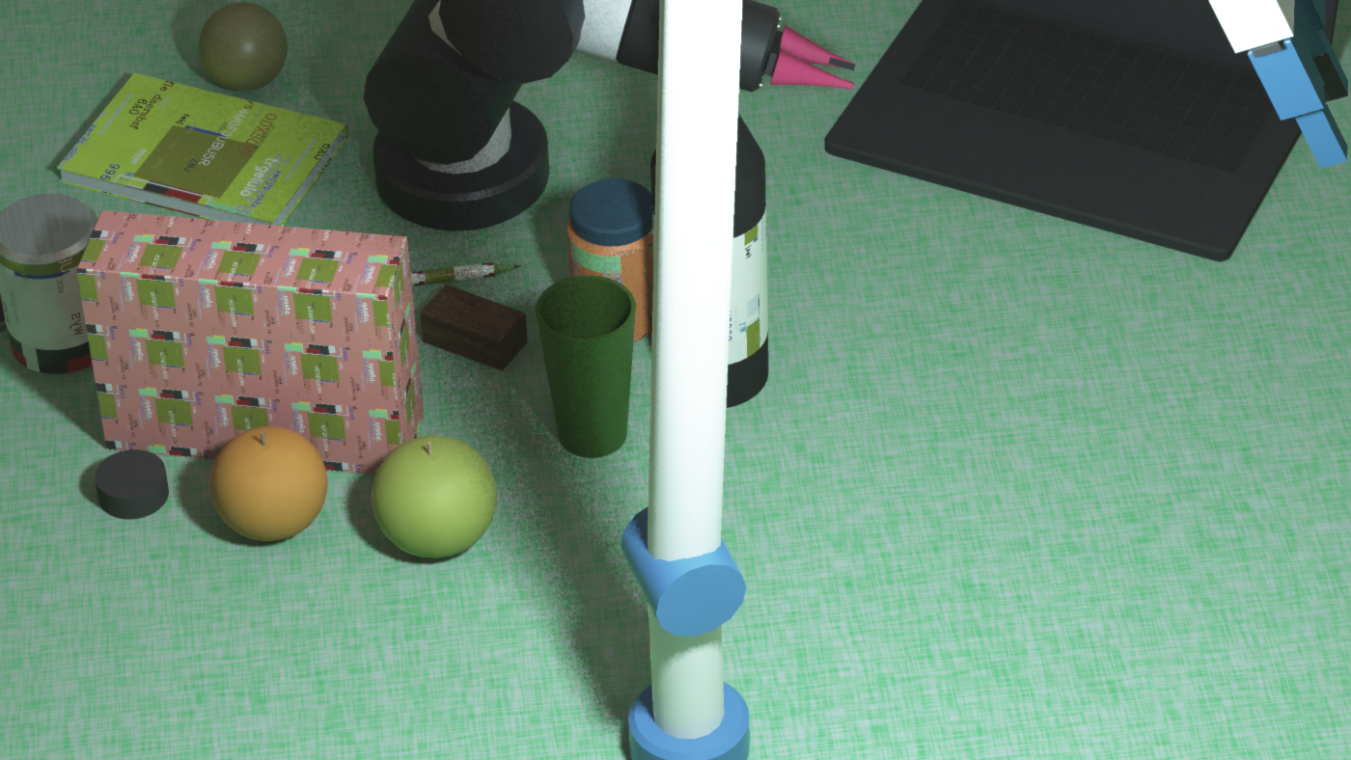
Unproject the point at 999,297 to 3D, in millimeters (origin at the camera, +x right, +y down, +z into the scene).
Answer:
(228, -58, 2823)

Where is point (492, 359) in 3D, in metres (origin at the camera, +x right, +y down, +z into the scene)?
(-0.127, -0.014, 2.776)

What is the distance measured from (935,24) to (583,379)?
21.12 inches

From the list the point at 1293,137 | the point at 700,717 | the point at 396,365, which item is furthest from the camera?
the point at 1293,137

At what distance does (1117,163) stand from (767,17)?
0.332 metres

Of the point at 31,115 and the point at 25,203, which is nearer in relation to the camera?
the point at 25,203

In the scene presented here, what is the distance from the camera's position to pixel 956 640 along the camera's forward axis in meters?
2.576

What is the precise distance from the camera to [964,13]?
3048 mm

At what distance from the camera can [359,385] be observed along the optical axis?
265.1 cm

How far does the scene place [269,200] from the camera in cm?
290.4

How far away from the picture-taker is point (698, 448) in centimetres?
231.1

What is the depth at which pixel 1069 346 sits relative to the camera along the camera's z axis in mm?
2783

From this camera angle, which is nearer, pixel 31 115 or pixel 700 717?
pixel 700 717

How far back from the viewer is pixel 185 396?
268.5cm

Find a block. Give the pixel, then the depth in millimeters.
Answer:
(474, 327), 2770 millimeters

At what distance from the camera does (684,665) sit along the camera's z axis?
7.965ft

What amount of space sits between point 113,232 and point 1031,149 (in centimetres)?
69.3

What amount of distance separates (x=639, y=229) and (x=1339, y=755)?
60.2 centimetres

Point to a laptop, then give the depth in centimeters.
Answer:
(1079,115), 295.4 centimeters
